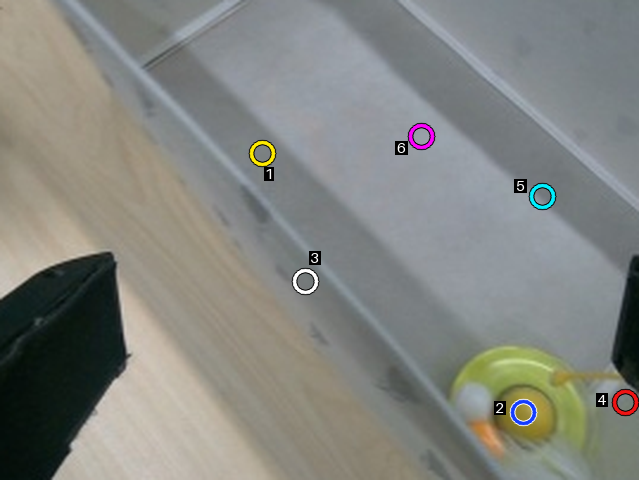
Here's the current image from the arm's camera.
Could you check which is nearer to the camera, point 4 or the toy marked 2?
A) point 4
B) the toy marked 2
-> B
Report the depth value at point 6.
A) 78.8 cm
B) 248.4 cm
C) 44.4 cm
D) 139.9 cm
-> C
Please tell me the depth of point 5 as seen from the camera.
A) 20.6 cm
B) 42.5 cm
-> B
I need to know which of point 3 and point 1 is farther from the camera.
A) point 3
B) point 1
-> B
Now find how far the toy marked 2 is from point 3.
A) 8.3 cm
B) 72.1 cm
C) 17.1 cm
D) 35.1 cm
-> C
